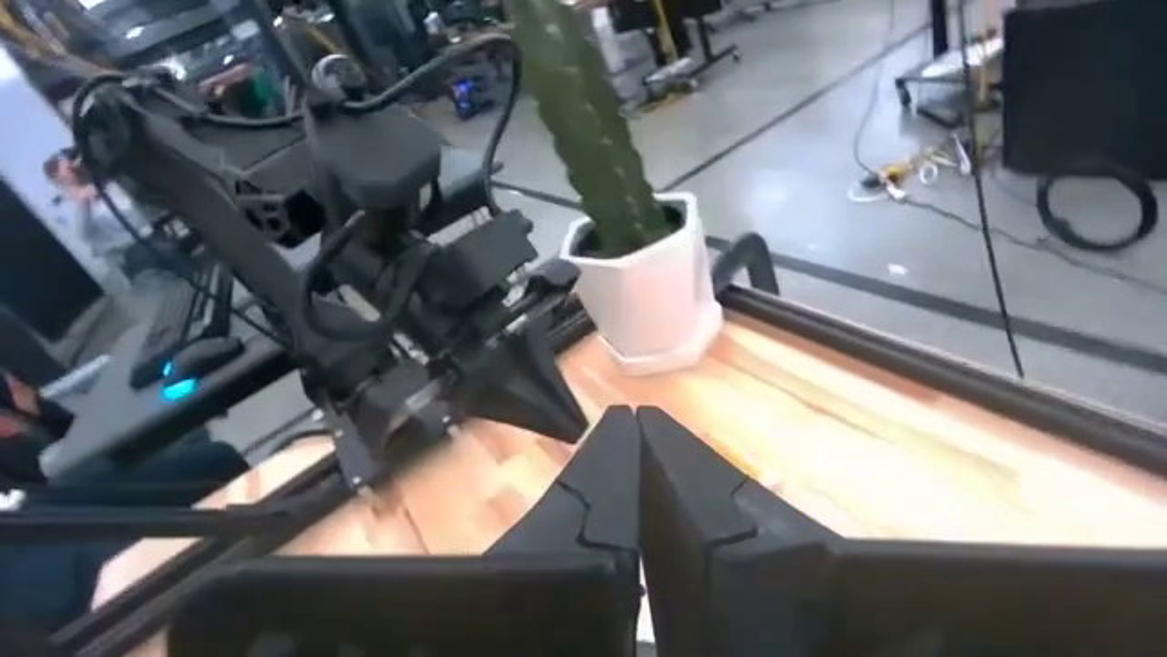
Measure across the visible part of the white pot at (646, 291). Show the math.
Physical size ≈ 12.6 cm
Edges: (582, 302), (710, 272)
Size in the image = sqrt((710 - 582)^2 + (302 - 272)^2) = 131 px
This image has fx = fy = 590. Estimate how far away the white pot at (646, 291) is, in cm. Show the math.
Distance = focal length * physical size / size in the image = 590 * 12.6 / 131 = 56.7 cm
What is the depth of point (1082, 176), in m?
1.89
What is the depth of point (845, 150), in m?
2.81
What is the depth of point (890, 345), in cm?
49.0
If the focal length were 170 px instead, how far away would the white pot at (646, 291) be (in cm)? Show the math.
Distance = focal length * physical size / size in the image = 170 * 12.6 / 131 = 16.4 cm
